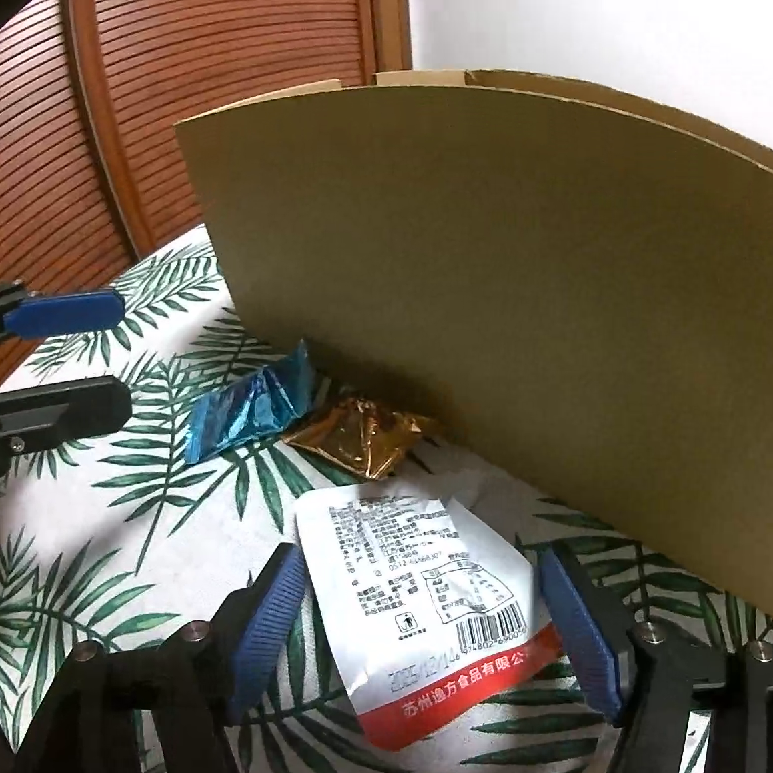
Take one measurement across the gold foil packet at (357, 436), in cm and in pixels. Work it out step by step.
Physical span ≈ 2.6 cm
Edge pixels: (347, 469), (370, 400)
Span in pixels = √((370 - 347)² + (469 - 400)²) = 73 px
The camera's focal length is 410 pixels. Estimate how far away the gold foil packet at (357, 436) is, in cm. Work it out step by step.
Distance from the camera = focal length × physical span / span in pixels = 410 × 2.6 / 73 = 14.6 cm
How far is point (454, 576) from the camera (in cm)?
11.2
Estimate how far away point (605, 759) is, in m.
0.09
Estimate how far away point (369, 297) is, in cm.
12.1
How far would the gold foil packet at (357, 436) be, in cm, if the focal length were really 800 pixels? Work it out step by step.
Distance from the camera = focal length × physical span / span in pixels = 800 × 2.6 / 73 = 28.5 cm
